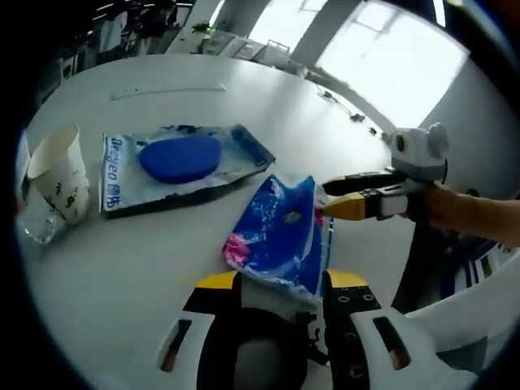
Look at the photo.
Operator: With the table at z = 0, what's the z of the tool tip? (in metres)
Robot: I'd estimate 0.035 m.
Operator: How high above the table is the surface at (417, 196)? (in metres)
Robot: Its height is 0.114 m.
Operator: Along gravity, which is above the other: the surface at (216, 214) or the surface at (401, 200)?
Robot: The surface at (401, 200) is higher.
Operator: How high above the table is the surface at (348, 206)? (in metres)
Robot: Its height is 0.064 m.
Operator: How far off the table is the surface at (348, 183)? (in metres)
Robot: Its height is 0.041 m.
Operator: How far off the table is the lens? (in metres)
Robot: The camera is at 0.153 m.
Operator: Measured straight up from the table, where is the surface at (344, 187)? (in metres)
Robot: Its height is 0.033 m.
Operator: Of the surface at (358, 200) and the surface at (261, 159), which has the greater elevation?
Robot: The surface at (358, 200) is higher.
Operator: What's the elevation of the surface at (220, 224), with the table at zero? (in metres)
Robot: It's 0.000 m up.
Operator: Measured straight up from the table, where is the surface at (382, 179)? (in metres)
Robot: It's 0.080 m up.
